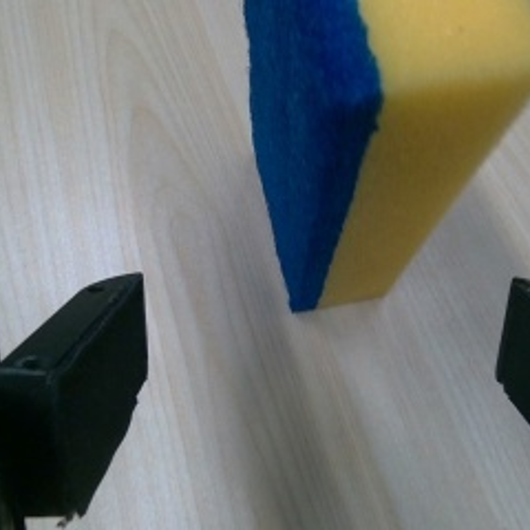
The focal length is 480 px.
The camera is 16.3 cm above the table.
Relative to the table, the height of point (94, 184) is 0.0 cm.
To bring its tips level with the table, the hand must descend 5.4 cm.
